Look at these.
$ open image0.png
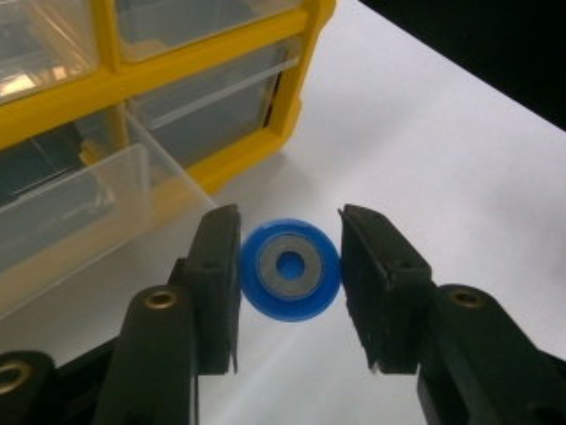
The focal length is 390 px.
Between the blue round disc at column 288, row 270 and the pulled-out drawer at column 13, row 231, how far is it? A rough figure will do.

~0.12 m

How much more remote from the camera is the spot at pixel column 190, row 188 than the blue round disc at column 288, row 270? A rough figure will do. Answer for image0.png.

~0.07 m

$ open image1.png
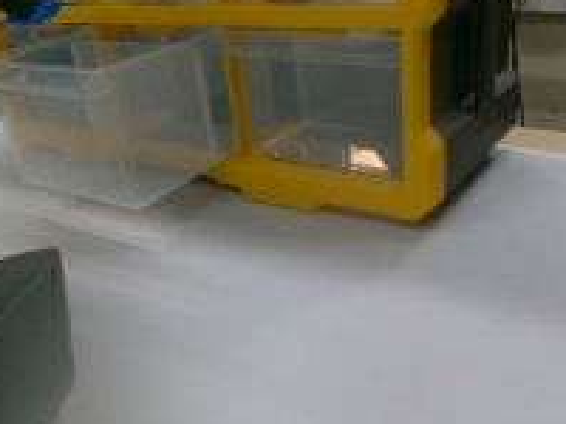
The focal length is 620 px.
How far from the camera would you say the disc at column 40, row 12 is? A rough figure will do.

~0.28 m

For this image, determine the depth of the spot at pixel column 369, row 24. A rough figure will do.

~0.30 m

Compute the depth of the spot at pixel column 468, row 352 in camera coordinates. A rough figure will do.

~0.24 m

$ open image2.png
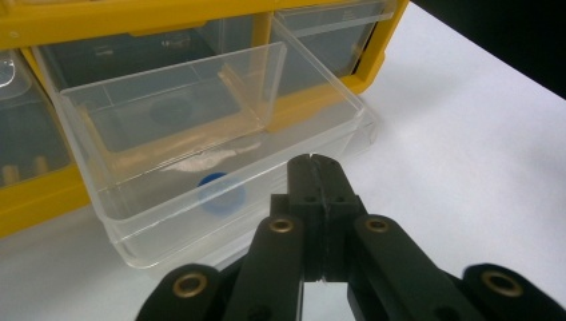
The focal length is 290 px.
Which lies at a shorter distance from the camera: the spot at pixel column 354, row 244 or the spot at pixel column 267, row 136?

the spot at pixel column 354, row 244

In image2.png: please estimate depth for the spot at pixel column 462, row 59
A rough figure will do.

~0.40 m

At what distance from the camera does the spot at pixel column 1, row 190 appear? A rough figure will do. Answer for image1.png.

~0.46 m

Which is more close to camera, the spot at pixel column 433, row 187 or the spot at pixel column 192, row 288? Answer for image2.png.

the spot at pixel column 192, row 288

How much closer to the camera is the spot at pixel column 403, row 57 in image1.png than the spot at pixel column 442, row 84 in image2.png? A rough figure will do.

0.06 m

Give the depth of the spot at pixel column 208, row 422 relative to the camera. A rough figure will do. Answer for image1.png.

~0.23 m

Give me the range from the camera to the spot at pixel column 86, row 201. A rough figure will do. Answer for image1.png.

~0.42 m

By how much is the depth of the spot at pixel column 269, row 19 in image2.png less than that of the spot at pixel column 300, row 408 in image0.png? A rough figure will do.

0.04 m

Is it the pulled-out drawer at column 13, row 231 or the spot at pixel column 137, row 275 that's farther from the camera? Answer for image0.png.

the spot at pixel column 137, row 275

